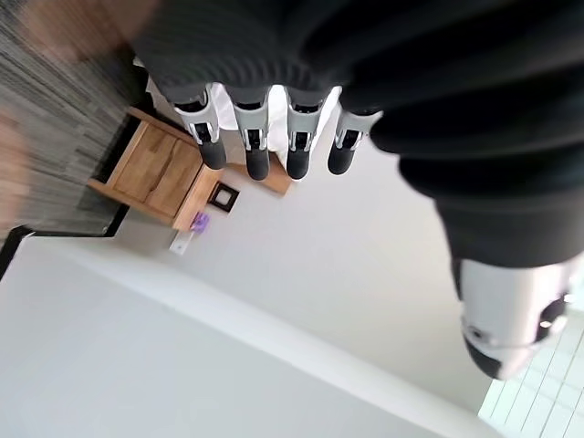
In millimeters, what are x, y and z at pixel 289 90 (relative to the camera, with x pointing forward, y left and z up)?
(108, 3, 54)

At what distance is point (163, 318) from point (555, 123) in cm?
102.3

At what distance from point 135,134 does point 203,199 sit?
356 millimetres

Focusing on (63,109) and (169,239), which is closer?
(63,109)

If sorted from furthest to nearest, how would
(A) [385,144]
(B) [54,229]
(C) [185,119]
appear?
(B) [54,229] → (C) [185,119] → (A) [385,144]

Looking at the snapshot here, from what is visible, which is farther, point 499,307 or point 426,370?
point 426,370

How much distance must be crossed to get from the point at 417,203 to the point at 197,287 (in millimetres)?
1161

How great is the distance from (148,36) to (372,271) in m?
1.469

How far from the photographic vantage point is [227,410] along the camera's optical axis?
3.030ft

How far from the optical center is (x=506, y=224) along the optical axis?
0.102m

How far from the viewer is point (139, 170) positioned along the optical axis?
42.82 inches

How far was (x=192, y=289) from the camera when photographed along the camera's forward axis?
1.199m

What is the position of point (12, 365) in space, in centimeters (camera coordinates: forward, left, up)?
(86.2, 87.4, -39.8)

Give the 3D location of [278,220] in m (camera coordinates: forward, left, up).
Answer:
(1.418, 0.098, 0.075)

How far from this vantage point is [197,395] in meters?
0.915

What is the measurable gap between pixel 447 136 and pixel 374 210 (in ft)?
4.703

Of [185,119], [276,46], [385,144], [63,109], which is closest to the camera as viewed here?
[276,46]

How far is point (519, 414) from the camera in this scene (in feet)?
5.776

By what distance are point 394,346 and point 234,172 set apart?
3.889 feet

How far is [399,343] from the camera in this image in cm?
145.8

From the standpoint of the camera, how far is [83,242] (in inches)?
43.56

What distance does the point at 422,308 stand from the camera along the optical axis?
1475mm

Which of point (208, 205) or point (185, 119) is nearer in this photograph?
point (185, 119)
